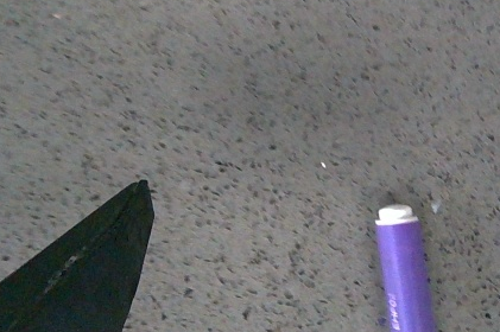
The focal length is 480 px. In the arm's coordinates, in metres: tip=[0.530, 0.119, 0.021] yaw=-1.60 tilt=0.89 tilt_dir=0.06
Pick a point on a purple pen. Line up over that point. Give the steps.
Purple pen: pixel (398, 227)
Spot straight below the gripper: (336, 235)
Gap right in the image ~ 0.022 m
Gap up in the image ~ 0.003 m
Image right, in the arm's axes = (cos(yaw), sin(yaw)) = (cos(-1.60), sin(-1.60)) = (-0.029, -1.000)
Image up, in the arm's axes = (-sin(yaw), cos(yaw)) = (1.000, -0.029)
Move = gap right * image right + gap up * image up = 0.022 * (-0.029, -1.000) + 0.003 * (1.000, -0.029) = (0.002, -0.022) m
Goal = tip + move = (0.530, 0.119) + (0.002, -0.022) = (0.532, 0.097) m
Distance to move = sqrt(0.002**2 + (-0.022)**2) = 0.022 m
Lined up before the move (within 0.02 m)? 0.022 >= 0.02, so no
